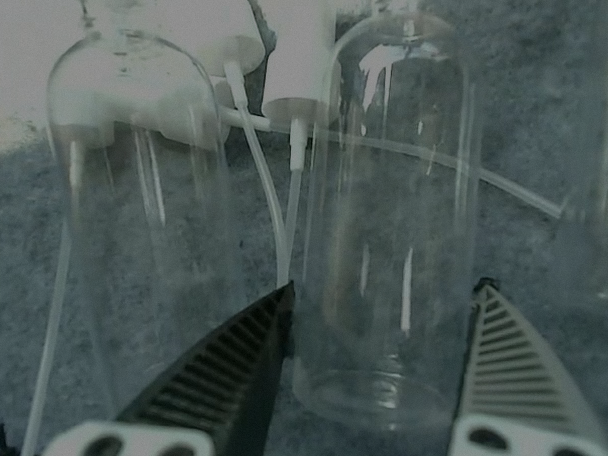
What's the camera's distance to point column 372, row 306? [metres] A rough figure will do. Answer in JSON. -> {"estimate_m": 0.13}
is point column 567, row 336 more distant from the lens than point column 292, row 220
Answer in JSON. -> {"estimate": false}
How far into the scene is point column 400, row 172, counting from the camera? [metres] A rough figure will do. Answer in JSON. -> {"estimate_m": 0.13}
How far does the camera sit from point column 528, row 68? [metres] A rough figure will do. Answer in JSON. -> {"estimate_m": 0.13}
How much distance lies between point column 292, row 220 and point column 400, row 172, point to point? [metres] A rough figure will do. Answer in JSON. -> {"estimate_m": 0.04}
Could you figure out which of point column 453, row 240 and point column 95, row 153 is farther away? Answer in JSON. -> {"estimate": "point column 95, row 153"}
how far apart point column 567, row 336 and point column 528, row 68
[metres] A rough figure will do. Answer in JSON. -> {"estimate_m": 0.08}
